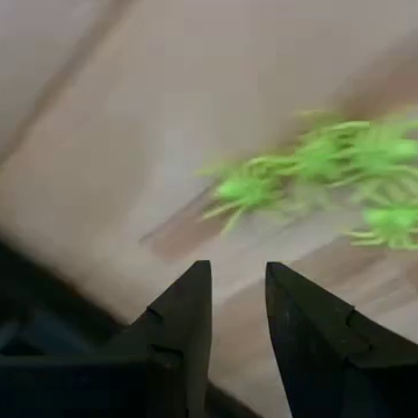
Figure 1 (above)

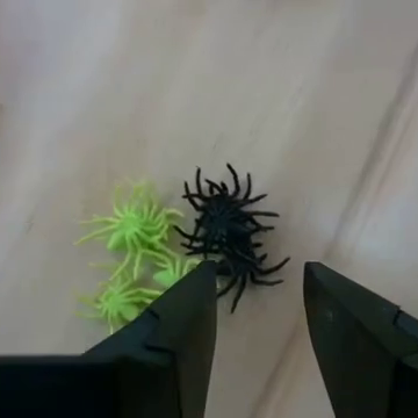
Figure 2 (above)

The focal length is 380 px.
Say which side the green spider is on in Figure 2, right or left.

Left.

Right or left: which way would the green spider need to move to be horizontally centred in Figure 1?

Left.

